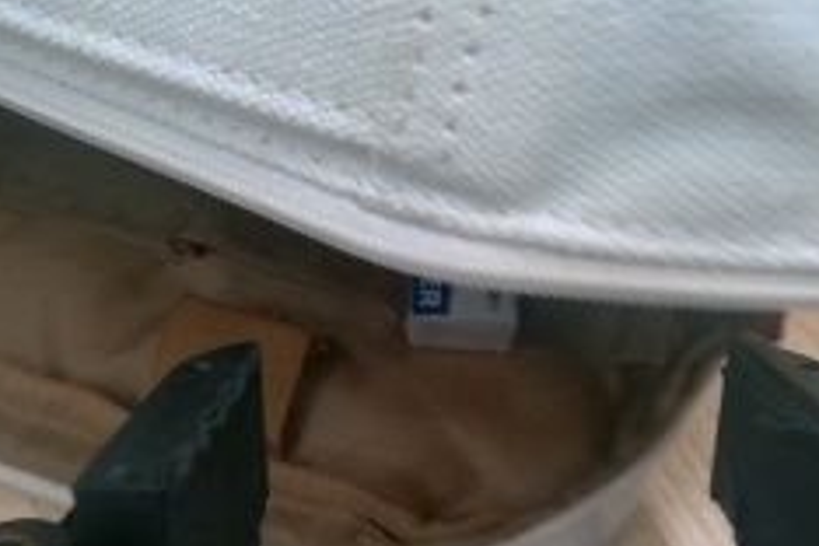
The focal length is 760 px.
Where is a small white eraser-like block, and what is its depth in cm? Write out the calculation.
Pixel: (460, 320)
Opposite edges: (411, 310), (515, 323)
Size in the image = √((515 − 411)² + (323 − 310)²) = 105 px
True size ≈ 1.7 cm
Depth = focal length × true size ÷ size in the image = 760 × 1.7 ÷ 105 = 12.3 cm
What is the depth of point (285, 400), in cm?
12.5
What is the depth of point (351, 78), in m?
0.07
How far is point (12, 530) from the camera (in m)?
0.07
